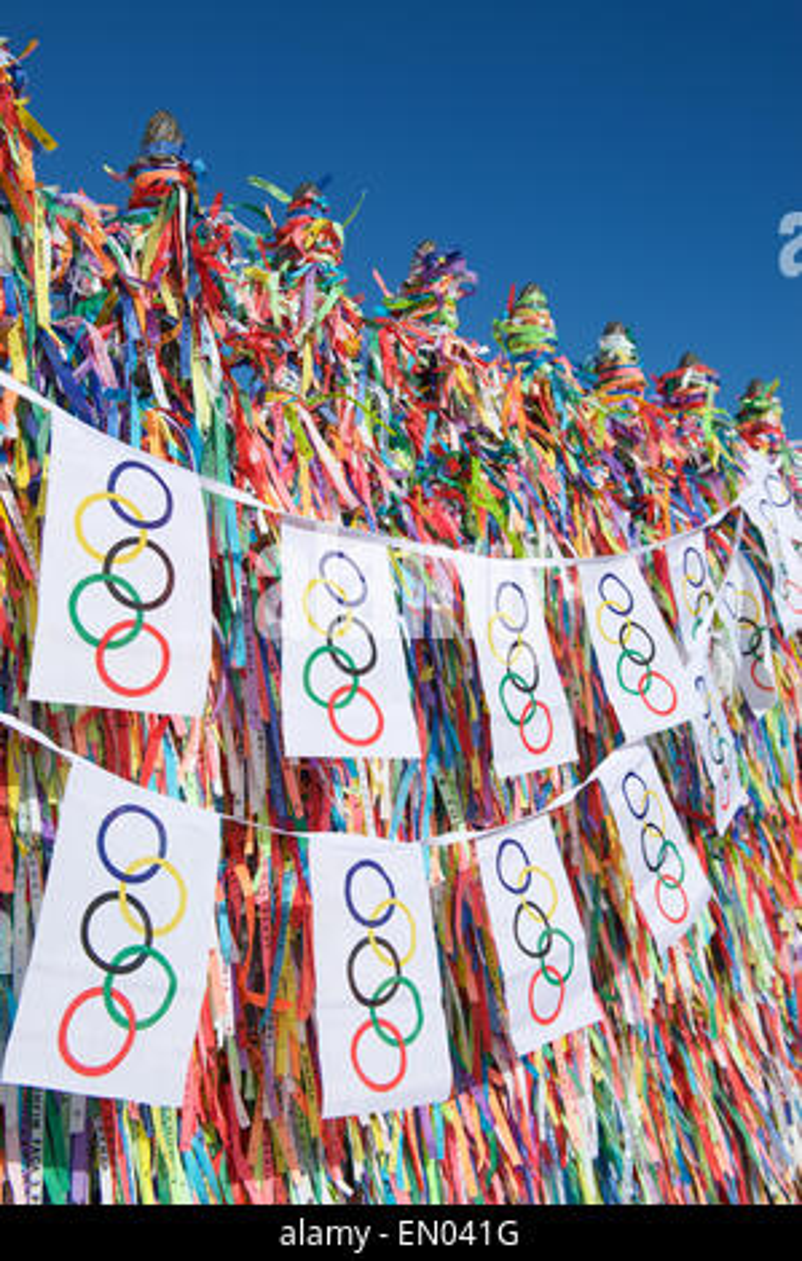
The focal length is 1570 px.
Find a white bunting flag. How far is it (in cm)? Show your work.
Pixel: (122, 580)
Endpoints: (105, 435), (135, 709)
Size in pixels = √((135 − 105)² + (709 − 435)²) = 276 px
Real size ≈ 27.5 cm
Depth = focal length × real size ÷ size in pixels = 1570 × 27.5 ÷ 276 = 156.4 cm
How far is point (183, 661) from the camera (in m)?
1.586
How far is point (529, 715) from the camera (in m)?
1.913
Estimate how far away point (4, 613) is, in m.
1.552
